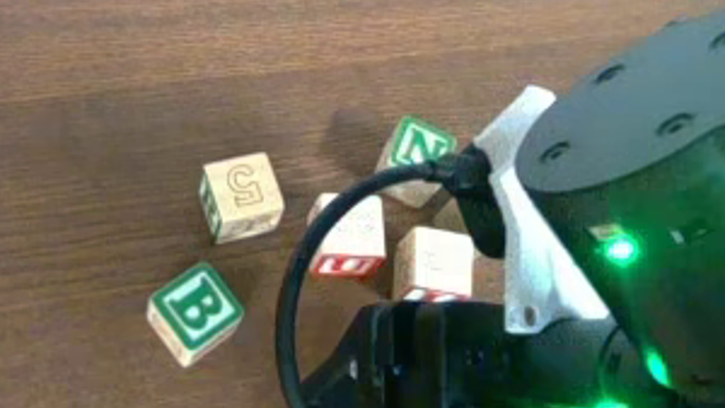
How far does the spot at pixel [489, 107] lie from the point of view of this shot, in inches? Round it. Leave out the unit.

18

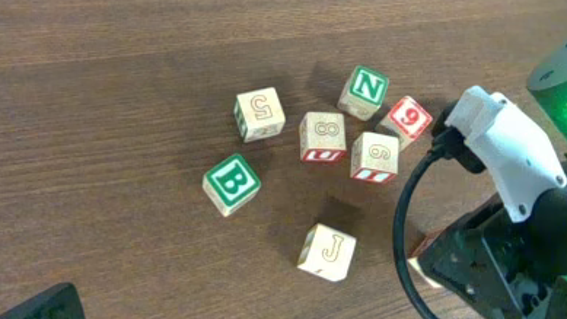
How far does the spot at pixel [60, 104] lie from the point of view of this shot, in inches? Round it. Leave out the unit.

14

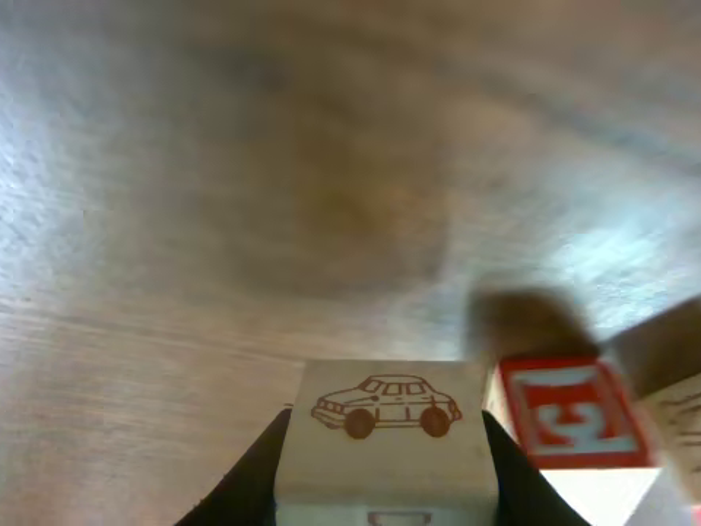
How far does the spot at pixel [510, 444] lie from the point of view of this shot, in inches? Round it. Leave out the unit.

3

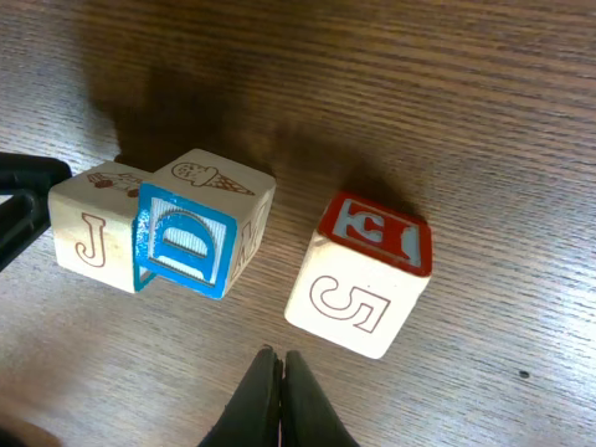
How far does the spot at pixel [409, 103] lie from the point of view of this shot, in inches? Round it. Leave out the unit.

4

